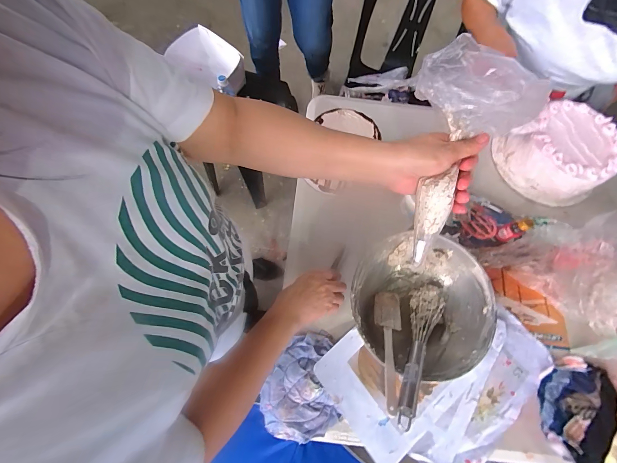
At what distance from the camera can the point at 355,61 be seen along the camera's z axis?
1.136 metres

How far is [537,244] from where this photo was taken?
56.2cm

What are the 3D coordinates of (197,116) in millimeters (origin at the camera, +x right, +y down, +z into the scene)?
(-110, -114, 283)

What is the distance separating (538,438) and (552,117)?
636mm

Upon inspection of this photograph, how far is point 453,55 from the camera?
279 mm

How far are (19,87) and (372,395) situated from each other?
569 mm

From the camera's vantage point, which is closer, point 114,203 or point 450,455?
point 114,203

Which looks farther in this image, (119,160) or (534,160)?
(534,160)

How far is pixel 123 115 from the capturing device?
0.686 feet

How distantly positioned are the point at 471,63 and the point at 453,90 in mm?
30

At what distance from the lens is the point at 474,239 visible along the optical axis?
0.622 meters

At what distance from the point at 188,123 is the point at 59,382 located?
0.732 feet

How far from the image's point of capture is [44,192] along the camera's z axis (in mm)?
162

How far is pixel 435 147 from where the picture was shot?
32.3cm

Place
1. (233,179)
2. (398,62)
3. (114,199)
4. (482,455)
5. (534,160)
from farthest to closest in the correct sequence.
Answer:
(233,179) → (398,62) → (534,160) → (482,455) → (114,199)

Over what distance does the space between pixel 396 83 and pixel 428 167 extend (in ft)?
3.286

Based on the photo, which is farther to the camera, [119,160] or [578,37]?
[578,37]

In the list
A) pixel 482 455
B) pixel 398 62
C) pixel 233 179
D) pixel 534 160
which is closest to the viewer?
pixel 482 455

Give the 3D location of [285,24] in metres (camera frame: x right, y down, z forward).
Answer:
(-0.125, -1.136, 1.565)

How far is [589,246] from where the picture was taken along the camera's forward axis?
1.795ft

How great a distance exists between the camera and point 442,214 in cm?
34.2

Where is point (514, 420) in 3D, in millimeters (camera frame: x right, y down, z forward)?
(362, 331, 500)

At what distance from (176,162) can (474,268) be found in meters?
0.498
